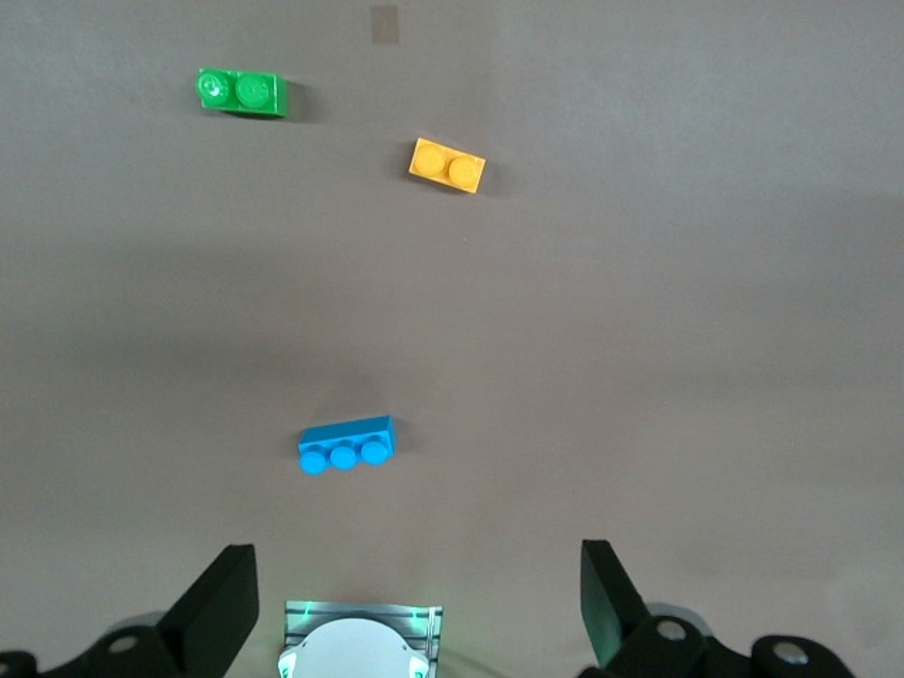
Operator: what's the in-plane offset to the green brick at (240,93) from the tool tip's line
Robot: 16.7 cm left, then 24.2 cm up.
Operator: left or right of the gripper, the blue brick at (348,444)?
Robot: Left.
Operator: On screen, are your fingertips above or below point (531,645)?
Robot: Above.
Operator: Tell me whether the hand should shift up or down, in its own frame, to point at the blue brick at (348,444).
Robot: Down.
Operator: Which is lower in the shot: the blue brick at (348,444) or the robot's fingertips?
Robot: The robot's fingertips.
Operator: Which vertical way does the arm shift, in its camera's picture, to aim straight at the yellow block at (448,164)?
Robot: Up.
